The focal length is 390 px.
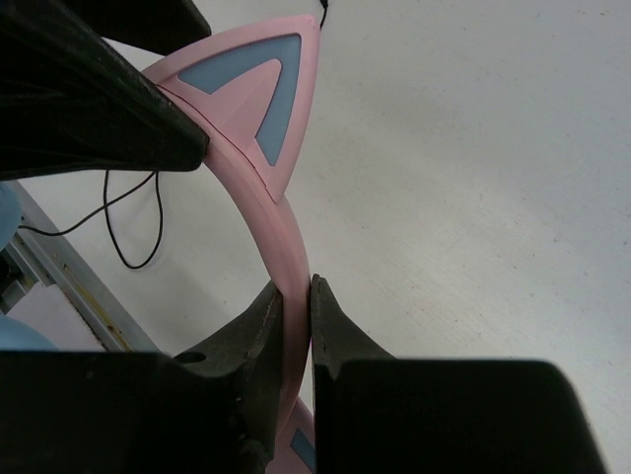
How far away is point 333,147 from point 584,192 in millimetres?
209

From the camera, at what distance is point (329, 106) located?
1.211 ft

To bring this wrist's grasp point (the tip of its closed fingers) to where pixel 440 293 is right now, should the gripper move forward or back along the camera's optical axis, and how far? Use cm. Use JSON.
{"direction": "forward", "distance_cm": 15.5}

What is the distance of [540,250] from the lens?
11.77 inches

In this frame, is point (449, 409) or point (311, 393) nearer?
point (449, 409)

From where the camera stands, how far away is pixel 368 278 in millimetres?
319

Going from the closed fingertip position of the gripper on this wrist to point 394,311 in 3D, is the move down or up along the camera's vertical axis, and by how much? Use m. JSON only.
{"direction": "down", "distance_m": 0.038}

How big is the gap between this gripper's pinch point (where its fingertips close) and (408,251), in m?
0.19

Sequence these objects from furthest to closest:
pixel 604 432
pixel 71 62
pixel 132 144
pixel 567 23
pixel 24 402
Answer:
pixel 567 23 > pixel 604 432 > pixel 132 144 > pixel 71 62 > pixel 24 402

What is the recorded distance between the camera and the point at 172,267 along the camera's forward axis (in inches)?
14.00

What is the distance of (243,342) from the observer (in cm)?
8.4

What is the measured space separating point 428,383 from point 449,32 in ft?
1.35

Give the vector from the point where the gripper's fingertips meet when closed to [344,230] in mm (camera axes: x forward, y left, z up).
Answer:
(184, -31, 27)

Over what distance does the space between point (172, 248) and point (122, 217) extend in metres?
0.07

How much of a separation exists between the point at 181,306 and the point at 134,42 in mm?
257

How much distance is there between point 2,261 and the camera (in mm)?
387

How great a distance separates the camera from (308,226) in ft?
1.12

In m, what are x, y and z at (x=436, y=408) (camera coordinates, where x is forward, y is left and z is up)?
(0.032, -0.010, -0.014)

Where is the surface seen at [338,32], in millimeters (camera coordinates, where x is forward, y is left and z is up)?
(390, -23, 214)

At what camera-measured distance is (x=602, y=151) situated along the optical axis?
1.015 ft

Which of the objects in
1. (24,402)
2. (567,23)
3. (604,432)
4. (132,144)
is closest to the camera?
(24,402)

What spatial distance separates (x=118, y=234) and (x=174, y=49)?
291mm

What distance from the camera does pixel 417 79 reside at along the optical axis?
359 millimetres

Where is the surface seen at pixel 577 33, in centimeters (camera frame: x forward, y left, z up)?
(34.1, -23.3, 18.7)

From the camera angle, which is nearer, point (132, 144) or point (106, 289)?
point (132, 144)

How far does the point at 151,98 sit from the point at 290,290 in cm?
6.5

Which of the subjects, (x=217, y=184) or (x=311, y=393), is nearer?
(x=311, y=393)
